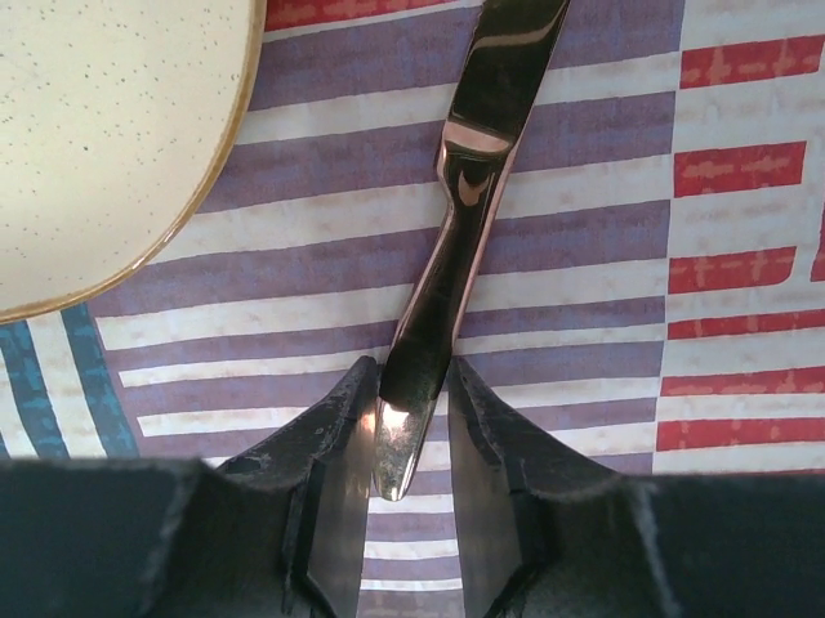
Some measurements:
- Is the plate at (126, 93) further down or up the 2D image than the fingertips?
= up
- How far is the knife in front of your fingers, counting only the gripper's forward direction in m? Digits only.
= 0.045
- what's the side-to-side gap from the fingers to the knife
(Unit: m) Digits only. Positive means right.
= 0.026
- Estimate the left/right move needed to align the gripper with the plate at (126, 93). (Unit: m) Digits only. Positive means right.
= -0.067
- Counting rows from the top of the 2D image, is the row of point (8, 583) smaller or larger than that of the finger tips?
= larger
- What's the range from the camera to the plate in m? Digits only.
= 0.119
